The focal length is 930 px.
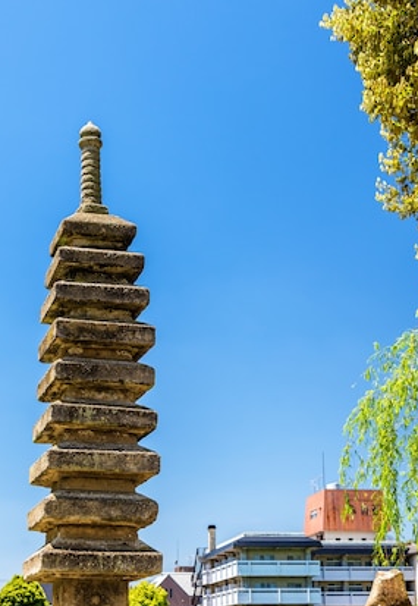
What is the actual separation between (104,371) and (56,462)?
178 centimetres

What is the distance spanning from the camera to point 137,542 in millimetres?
15124

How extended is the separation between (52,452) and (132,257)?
153 inches

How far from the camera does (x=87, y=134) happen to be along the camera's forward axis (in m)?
17.9

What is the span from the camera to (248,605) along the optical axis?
6928 centimetres

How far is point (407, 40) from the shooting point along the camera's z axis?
11.4 meters

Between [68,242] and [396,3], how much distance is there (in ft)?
24.9

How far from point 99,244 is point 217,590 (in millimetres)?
66540

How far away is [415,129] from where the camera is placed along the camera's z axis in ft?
37.9

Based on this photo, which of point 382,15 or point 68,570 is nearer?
point 382,15

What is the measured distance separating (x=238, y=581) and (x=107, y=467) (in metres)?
59.2

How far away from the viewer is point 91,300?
52.7 ft

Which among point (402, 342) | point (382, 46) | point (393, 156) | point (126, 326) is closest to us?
point (382, 46)

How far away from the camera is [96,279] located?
1653 cm

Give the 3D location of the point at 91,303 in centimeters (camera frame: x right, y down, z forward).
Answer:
(-203, 0, 1614)

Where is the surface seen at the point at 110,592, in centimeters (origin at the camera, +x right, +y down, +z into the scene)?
(-157, 462, 1472)

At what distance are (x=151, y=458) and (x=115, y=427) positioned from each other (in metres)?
0.79

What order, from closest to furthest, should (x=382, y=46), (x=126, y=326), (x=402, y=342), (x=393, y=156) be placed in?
(x=382, y=46), (x=393, y=156), (x=126, y=326), (x=402, y=342)

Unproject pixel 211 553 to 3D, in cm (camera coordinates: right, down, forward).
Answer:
(25, 2128, 7846)

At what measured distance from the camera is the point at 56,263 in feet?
53.8

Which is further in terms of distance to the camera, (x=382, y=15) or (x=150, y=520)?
(x=150, y=520)

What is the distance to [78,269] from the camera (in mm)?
16465
